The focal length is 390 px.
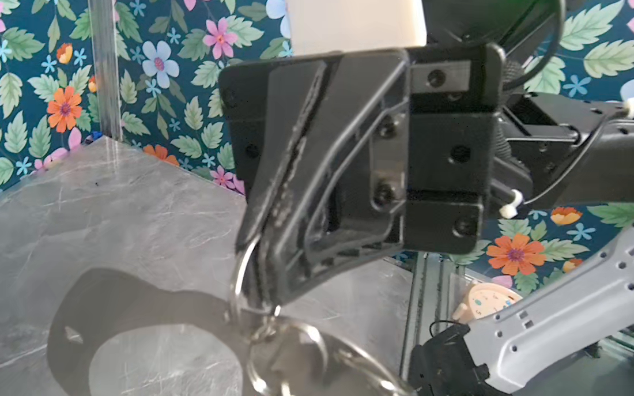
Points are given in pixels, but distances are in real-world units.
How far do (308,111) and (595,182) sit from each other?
0.234 meters

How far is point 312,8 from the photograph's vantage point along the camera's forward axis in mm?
149

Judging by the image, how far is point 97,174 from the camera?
0.706 meters

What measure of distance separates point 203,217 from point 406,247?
23.71 inches

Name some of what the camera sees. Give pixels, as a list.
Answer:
- silver split ring [246, 275]

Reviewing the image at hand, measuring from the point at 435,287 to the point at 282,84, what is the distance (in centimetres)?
66.4

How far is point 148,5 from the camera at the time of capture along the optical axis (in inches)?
27.36

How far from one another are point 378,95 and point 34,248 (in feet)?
2.102

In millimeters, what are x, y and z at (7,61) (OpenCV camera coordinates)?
(-507, -209, 568)

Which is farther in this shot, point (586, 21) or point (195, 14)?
point (195, 14)

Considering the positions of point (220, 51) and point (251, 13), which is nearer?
point (251, 13)

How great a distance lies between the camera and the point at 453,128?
0.142 meters

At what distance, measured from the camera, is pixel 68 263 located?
547mm

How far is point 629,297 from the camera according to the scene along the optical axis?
1.248 feet

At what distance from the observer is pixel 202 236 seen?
0.664 meters

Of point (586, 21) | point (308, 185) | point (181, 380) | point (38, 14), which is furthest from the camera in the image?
point (38, 14)

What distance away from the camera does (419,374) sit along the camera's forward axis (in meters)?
0.550

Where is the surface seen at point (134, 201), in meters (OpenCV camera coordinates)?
(-0.344, 0.007, 0.681)
